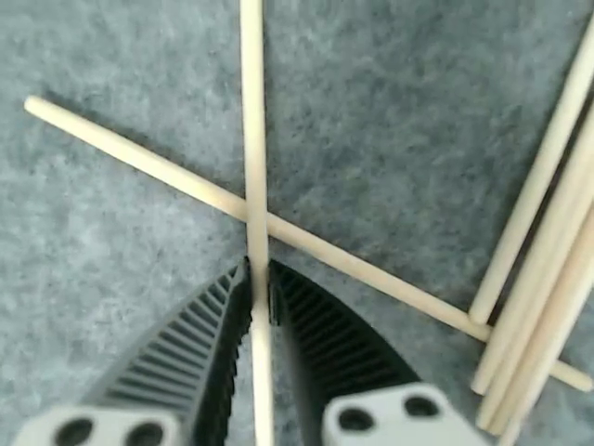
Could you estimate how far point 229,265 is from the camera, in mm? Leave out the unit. 129
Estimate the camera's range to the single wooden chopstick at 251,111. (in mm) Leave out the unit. 116
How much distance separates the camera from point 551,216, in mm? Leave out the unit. 123
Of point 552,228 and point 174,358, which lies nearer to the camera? point 174,358
